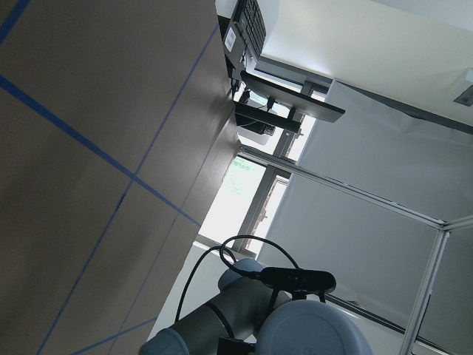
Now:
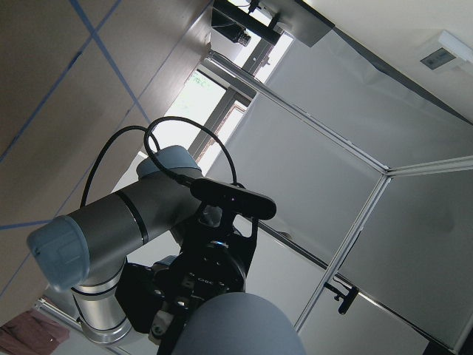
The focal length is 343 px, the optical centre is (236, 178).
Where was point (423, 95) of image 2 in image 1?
[469, 132]
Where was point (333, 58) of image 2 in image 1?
[364, 116]
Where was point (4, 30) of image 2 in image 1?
[63, 204]
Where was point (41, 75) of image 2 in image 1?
[95, 223]
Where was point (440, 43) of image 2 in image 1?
[469, 81]
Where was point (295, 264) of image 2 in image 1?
[373, 335]
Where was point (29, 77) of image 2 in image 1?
[86, 228]
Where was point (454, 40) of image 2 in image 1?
out of view
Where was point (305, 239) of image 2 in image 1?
[378, 305]
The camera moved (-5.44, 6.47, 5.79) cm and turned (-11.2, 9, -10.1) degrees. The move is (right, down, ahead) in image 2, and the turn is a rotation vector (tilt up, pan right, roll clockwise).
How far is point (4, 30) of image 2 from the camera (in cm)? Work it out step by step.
In image 1: (63, 204)
Lens distortion: small
Corrected for the turn = (63, 204) rotated by (11.2, -9, 10.1) degrees = (-10, 97)
Shift in y = 97 - 30 = 67 px
Pixels from centre = 97 - 178 = -81 px
Depth = (focal length × move down - pixels from centre × move ahead) / shift = (343 × 6.47 - (-81) × 5.79) / 67 = (2219.21 - (-468.99)) / 67 = 2688.2 / 67 = 40.1 cm
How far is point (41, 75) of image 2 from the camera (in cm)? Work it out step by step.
In image 1: (95, 223)
Lens distortion: small
Corrected for the turn = (95, 223) rotated by (11.2, -9, 10.1) degrees = (27, 124)
Shift in y = 124 - 75 = 49 px
Pixels from centre = 124 - 178 = -54 px
Depth = (focal length × move down - pixels from centre × move ahead) / shift = (343 × 6.47 - (-54) × 5.79) / 49 = (2219.21 - (-312.66)) / 49 = 2531.87 / 49 = 51.7 cm
